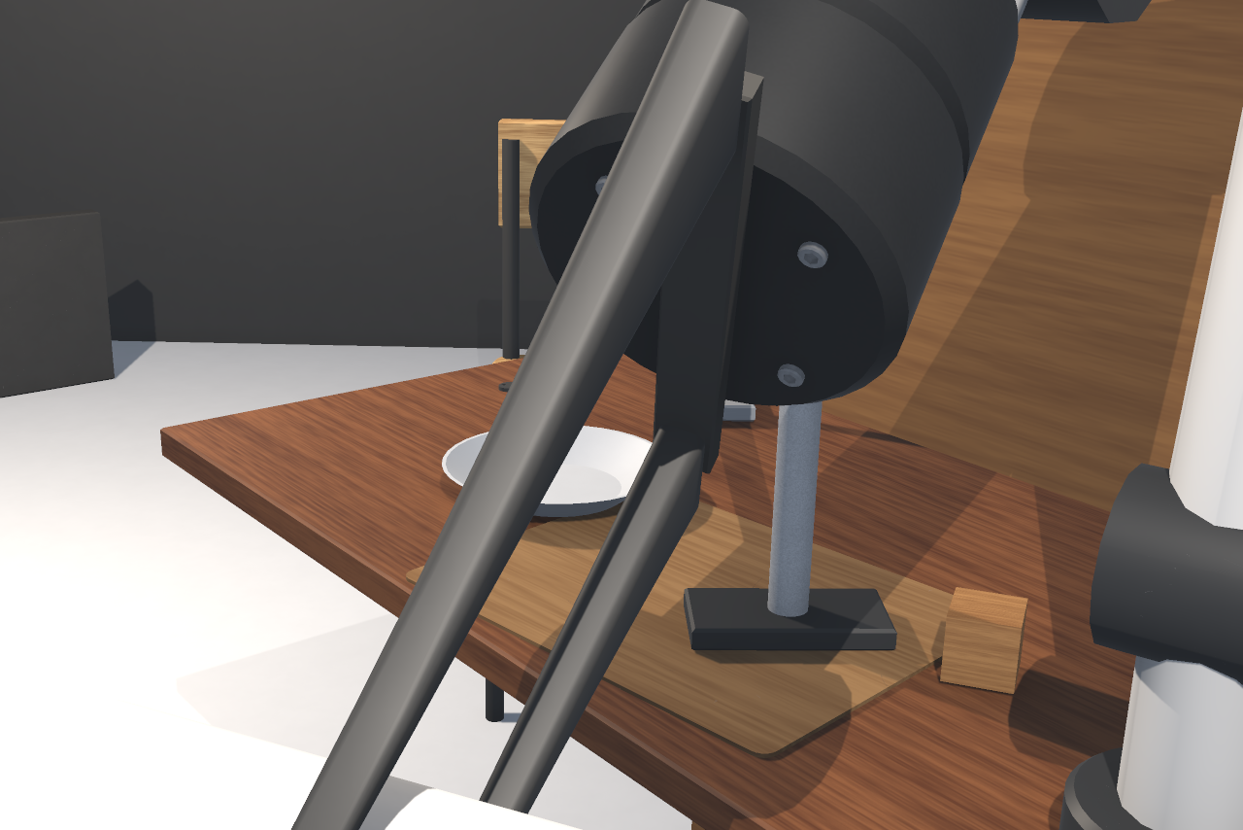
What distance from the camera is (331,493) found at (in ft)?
3.76

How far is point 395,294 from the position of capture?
4142mm

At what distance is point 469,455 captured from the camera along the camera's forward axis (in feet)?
3.85

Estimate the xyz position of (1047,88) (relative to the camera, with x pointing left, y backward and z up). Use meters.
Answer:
(-0.373, -1.294, 0.285)

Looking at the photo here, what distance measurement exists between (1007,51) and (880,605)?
2.240ft

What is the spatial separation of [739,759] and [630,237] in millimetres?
637

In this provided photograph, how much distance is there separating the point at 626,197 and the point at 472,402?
1.18 metres

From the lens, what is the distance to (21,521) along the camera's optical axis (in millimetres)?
2928

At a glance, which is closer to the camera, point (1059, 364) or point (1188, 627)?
point (1188, 627)

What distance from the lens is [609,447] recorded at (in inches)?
47.51

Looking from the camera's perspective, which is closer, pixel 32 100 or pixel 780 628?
pixel 780 628

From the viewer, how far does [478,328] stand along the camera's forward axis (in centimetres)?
417.4

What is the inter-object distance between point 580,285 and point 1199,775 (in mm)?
563

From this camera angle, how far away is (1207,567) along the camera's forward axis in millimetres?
626

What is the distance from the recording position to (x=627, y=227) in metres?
0.20

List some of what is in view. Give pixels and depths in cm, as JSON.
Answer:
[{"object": "cube", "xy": [984, 639], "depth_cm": 85.9}]

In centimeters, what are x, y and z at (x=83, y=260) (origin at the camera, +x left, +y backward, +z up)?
(134.9, -370.4, 38.6)

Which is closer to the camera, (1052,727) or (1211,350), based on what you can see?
(1211,350)
